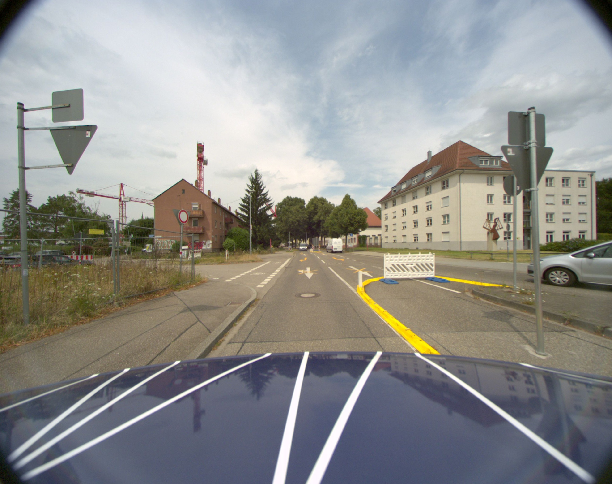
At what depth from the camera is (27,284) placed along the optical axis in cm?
567

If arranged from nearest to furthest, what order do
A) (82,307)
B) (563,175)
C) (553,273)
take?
1. (82,307)
2. (553,273)
3. (563,175)

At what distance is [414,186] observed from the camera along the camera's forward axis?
131 ft

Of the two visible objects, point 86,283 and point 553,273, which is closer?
point 86,283

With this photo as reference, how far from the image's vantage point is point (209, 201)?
123 ft

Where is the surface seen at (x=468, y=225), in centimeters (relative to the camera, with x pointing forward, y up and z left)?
(3096, 271, -2319)

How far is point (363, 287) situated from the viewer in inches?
308

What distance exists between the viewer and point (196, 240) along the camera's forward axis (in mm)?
37740

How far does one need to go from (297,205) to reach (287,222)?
12.5m

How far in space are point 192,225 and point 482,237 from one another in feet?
151

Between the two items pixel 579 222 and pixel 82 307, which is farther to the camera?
pixel 579 222

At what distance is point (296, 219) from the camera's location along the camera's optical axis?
196 ft

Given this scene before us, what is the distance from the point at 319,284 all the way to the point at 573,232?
4729 centimetres

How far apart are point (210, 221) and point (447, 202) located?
127 feet

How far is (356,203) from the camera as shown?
140 feet

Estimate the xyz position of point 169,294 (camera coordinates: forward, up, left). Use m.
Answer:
(6.64, -1.55, 4.25)

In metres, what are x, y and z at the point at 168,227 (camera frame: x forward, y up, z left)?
(36.79, 2.88, 23.76)

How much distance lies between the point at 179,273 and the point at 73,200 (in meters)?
57.9

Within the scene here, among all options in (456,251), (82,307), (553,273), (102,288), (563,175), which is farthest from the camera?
(563,175)

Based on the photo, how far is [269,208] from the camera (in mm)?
48084

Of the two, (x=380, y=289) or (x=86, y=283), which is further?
(x=380, y=289)

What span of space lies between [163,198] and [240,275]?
33.2 m

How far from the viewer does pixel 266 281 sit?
33.3 feet
